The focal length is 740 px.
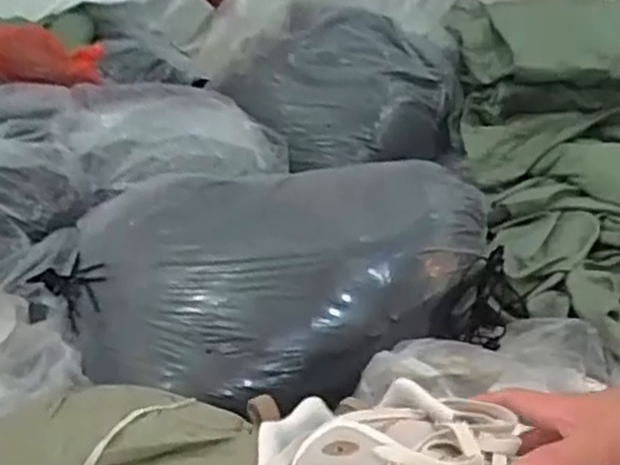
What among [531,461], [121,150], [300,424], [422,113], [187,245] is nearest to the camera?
[531,461]

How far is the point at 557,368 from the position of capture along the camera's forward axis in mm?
936

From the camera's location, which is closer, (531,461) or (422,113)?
(531,461)

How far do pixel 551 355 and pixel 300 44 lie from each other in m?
0.73

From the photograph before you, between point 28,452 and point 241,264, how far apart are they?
0.35m

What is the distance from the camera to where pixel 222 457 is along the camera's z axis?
2.164ft

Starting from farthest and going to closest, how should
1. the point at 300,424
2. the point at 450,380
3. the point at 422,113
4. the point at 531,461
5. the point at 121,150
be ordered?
1. the point at 422,113
2. the point at 121,150
3. the point at 450,380
4. the point at 300,424
5. the point at 531,461

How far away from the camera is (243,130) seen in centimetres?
126.6

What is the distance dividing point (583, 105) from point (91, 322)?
0.96 metres

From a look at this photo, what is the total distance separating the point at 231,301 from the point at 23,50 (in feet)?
2.19

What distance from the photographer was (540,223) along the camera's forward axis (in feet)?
3.99

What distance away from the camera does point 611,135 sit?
4.437ft

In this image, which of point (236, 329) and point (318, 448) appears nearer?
point (318, 448)

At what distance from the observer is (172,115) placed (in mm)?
1233

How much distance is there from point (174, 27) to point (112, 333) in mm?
1053

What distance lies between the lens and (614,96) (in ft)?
4.46

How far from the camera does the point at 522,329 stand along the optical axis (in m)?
1.00

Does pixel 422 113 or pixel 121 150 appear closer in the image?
pixel 121 150

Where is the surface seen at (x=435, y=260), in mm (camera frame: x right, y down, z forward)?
(169, 37, 986)

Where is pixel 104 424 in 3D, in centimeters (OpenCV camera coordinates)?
(-18.8, 18.0, 71.1)

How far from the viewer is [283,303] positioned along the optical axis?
95.1 centimetres

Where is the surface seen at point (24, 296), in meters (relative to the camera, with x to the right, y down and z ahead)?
(-0.360, 0.086, 1.015)

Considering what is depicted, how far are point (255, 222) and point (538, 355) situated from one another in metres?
0.43
